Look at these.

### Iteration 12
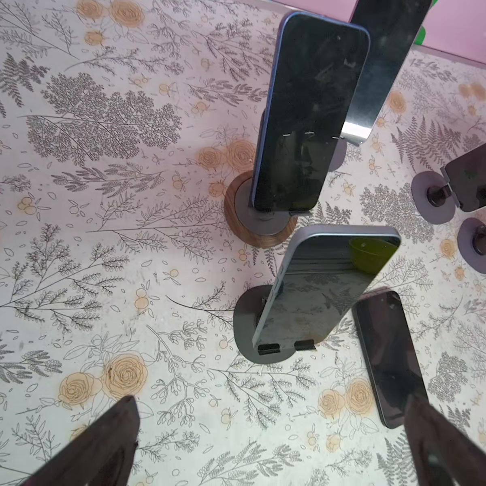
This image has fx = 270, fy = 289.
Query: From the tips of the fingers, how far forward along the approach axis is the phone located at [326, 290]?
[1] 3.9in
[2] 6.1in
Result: 1

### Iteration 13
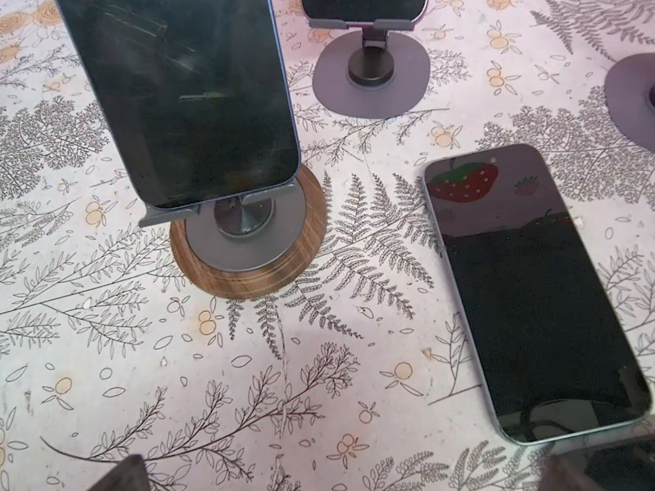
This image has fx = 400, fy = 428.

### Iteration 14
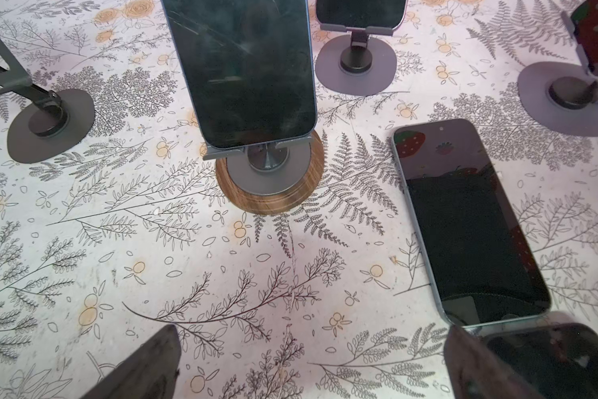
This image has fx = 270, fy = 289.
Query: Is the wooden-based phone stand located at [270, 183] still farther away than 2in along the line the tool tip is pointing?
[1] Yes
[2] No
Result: 1
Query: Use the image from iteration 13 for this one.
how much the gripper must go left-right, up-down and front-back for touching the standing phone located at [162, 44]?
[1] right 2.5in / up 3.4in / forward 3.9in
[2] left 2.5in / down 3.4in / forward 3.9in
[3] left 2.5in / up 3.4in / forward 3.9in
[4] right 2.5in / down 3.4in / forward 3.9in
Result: 3

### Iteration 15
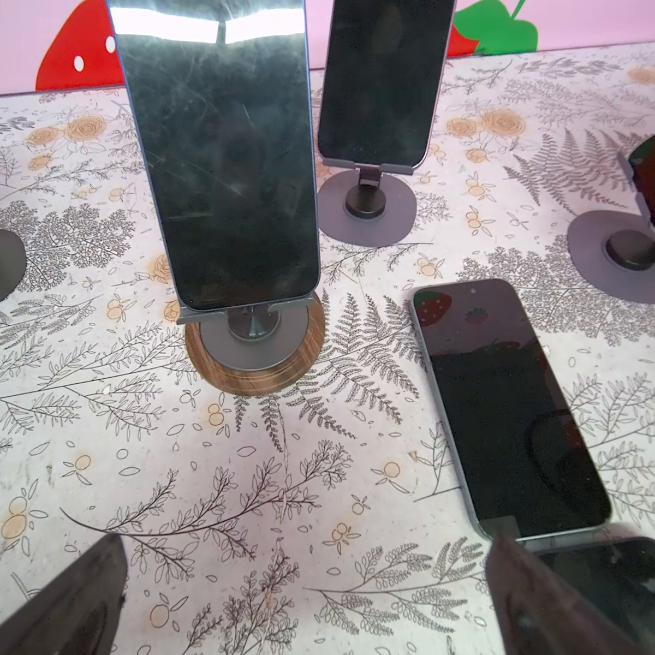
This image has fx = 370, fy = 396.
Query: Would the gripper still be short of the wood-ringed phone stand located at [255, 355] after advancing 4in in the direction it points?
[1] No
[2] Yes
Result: 2

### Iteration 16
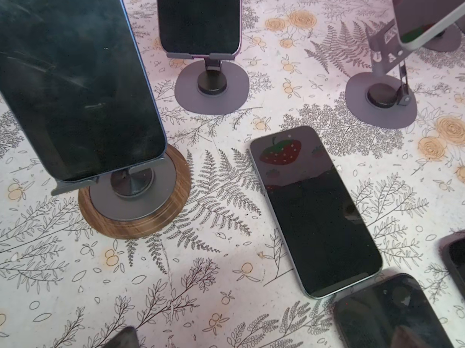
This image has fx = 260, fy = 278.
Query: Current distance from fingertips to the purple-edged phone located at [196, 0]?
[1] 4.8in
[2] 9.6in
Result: 2

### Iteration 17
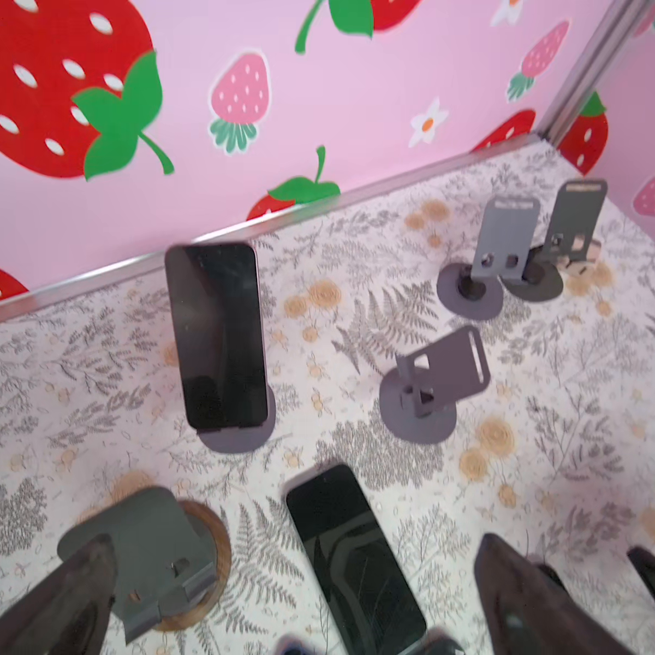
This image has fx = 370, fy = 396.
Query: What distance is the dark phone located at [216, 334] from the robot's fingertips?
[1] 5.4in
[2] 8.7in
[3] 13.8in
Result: 2
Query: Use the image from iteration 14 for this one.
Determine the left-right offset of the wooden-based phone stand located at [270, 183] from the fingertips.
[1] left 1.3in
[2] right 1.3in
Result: 1
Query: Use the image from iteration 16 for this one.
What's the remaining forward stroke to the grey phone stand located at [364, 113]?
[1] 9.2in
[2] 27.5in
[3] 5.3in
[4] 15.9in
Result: 1
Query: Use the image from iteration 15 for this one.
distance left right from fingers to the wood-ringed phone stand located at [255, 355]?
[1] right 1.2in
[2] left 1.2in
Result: 2
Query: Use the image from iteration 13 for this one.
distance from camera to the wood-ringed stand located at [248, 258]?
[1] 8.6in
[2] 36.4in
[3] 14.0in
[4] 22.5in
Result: 1
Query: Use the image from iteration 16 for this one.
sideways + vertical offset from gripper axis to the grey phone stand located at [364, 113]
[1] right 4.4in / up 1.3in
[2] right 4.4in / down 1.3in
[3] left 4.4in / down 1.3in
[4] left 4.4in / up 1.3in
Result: 1
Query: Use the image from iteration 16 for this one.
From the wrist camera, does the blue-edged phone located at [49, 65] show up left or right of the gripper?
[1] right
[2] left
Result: 2
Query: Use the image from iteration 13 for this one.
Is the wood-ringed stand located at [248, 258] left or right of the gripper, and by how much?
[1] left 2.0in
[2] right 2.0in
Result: 1
